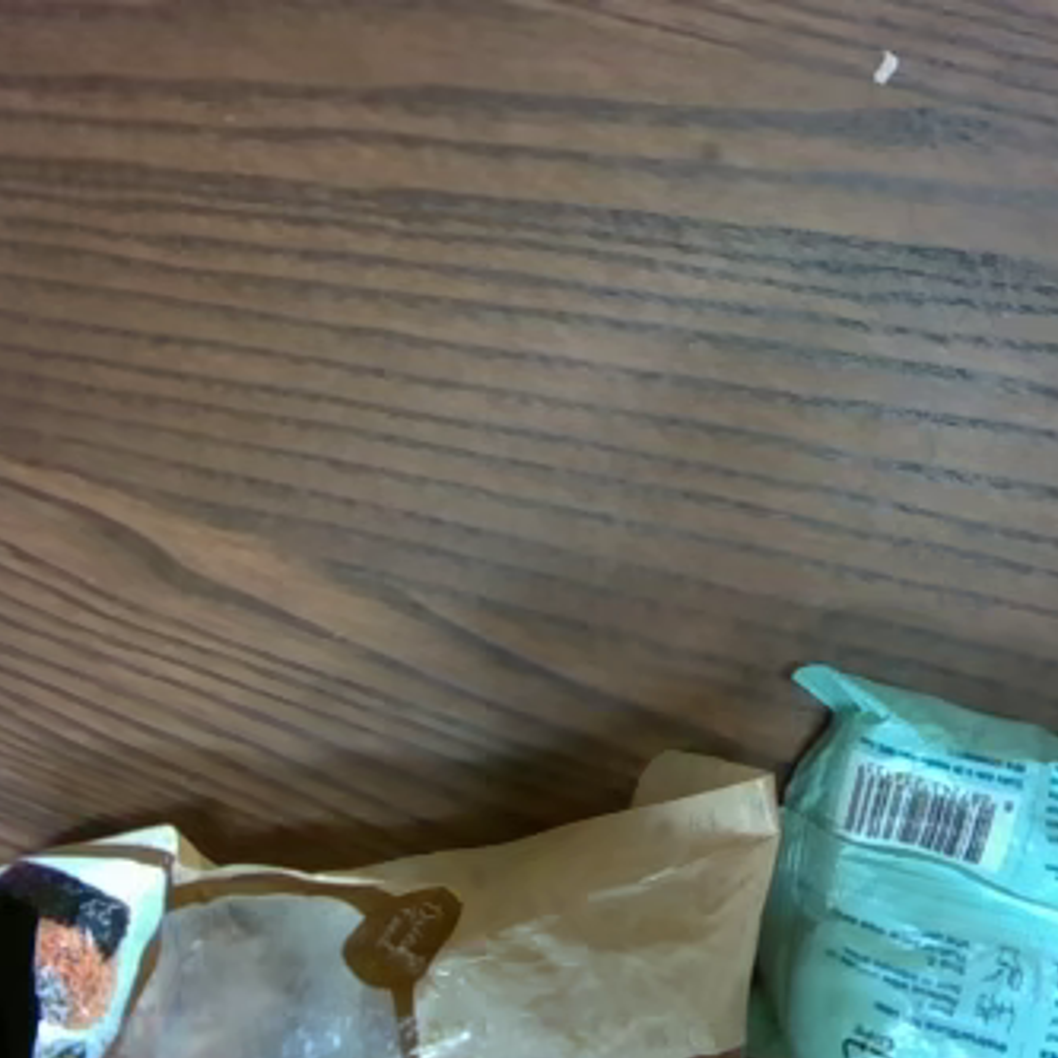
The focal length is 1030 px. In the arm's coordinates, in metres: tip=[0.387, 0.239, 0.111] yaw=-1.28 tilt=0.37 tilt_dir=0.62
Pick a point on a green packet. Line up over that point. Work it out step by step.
Green packet: pixel (973, 824)
Going straight down, the gripper lands at: (652, 691)
Gap right in the picture ≈ 0.059 m
Gap up in the picture ≈ -0.017 m
Picture right, in the arm's axes = (cos(yaw), sin(yaw)) = (cos(-1.28), sin(-1.28)) = (0.287, -0.958)
Picture up, in the arm's axes = (-sin(yaw), cos(yaw)) = (0.958, 0.287)
Move = gap right * picture right + gap up * picture up = 0.059 * (0.287, -0.958) + (-0.017) * (0.958, 0.287) = (0.001, -0.061) m
Goal = tip + move = (0.387, 0.239) + (0.001, -0.061) = (0.388, 0.178) m
Distance to move = sqrt(0.001^2 + (-0.061)^2) = 0.061 m
Lined up already (within 0.02 m)? 0.061 >= 0.02, so no
